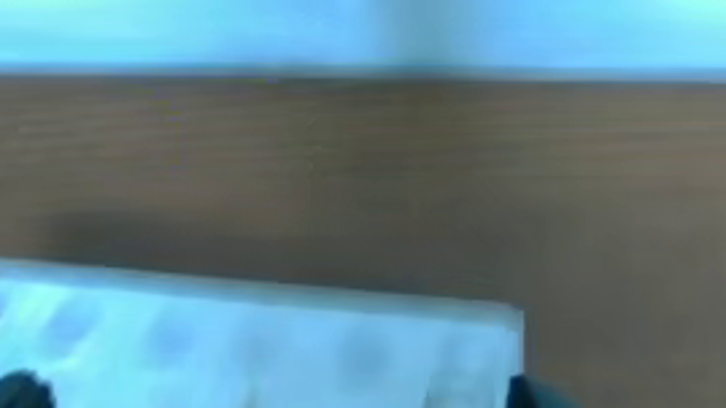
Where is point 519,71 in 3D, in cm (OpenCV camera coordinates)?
(6.9, -5.9, 39.9)

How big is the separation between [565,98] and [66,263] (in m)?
0.228

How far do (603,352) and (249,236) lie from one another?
0.145m

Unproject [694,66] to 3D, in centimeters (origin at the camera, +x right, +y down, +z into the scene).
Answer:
(14.2, -6.0, 39.4)

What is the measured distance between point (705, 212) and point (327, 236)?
15.4cm

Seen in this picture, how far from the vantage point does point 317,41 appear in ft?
1.253

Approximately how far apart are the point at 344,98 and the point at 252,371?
0.178m

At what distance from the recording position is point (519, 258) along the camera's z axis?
364 mm

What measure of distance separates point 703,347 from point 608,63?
12.5 centimetres

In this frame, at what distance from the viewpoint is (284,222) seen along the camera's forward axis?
37.0 centimetres

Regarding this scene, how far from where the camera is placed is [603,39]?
377 millimetres

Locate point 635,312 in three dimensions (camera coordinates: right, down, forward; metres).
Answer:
(0.104, 0.041, 0.354)

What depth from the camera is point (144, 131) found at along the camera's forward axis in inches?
15.37

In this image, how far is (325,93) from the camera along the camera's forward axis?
0.399 metres

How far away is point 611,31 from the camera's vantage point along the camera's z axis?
1.225ft

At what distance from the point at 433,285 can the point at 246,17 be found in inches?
5.34

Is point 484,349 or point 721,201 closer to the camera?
point 484,349

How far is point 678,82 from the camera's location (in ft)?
1.321

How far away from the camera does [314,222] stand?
1.214ft
